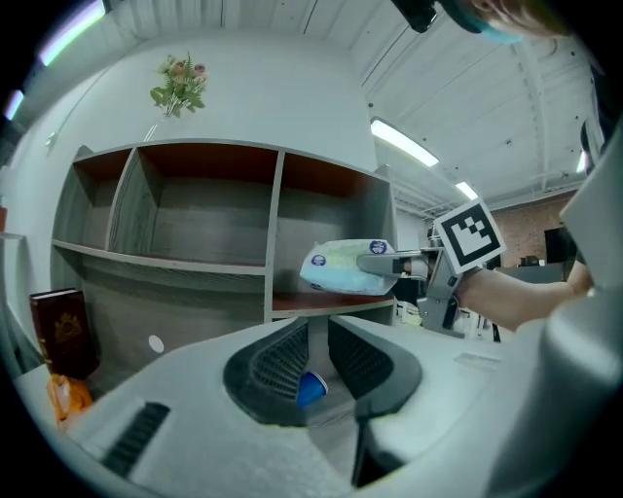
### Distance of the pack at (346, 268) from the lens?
It's about 23 cm away.

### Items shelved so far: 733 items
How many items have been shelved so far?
733 items

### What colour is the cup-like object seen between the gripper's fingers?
Blue

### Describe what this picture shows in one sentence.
A fisheye view from a gripper shows a grey shelving unit with flowers on top, a dark book and an orange bag at the left, and a pale packet held by another gripper with a black-and-white marker on it.

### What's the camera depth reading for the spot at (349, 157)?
44 cm.

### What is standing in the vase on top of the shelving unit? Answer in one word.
Flowers

